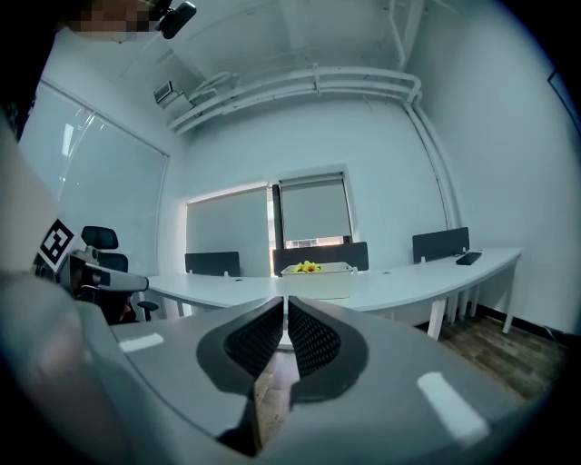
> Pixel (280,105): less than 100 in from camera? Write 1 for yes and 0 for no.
1
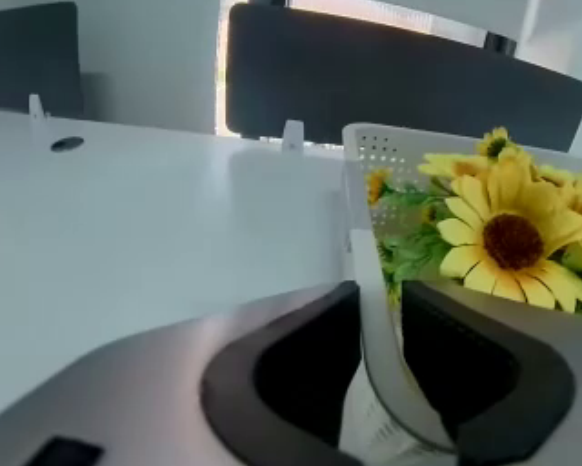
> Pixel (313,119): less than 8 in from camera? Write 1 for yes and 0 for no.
0
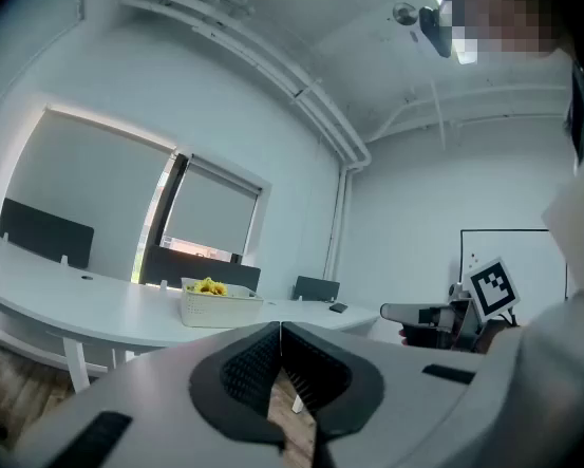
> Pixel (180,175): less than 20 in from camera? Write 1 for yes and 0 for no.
0
